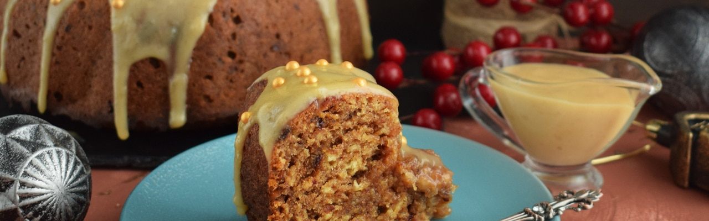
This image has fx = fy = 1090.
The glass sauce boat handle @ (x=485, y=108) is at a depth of 67 cm.
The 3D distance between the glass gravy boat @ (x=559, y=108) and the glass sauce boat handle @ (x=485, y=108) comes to 7 cm.
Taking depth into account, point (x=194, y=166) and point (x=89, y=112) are 10 cm apart.
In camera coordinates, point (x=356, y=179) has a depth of 53 cm.
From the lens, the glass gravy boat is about 60 cm away.
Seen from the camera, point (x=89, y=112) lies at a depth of 64 cm.
